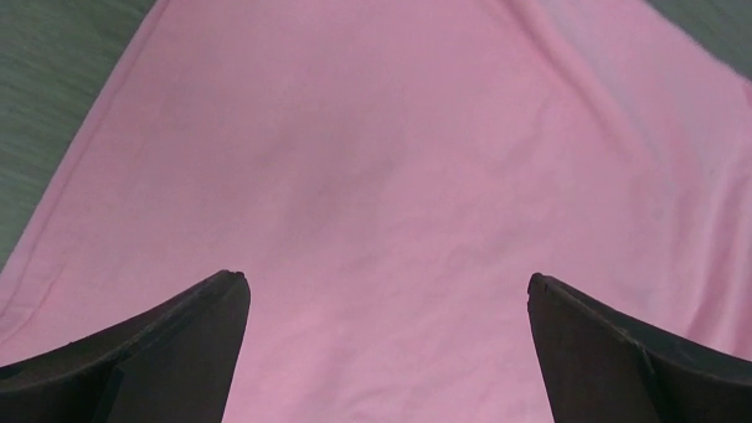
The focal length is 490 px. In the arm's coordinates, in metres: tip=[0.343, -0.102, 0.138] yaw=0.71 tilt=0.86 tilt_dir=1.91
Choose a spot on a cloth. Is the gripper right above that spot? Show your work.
Cloth: at (387, 122)
Where the gripper would land: (299, 239)
Gap right in the picture: about 0.050 m
Gap up in the picture: about 0.065 m
Picture right, in the arm's axes = (cos(yaw), sin(yaw)) = (cos(0.71), sin(0.71)) = (0.758, 0.652)
Picture up, in the arm's axes = (-sin(yaw), cos(yaw)) = (-0.652, 0.758)
Move = gap right * picture right + gap up * picture up = 0.050 * (0.758, 0.652) + 0.065 * (-0.652, 0.758) = (-0.004, 0.082) m
New position = tip + move = (0.343, -0.102) + (-0.004, 0.082) = (0.339, -0.020) m
Distance to move = sqrt((-0.004)^2 + 0.082^2) = 0.082 m
Lined up (within 0.02 m)? 0.082 >= 0.02, so no
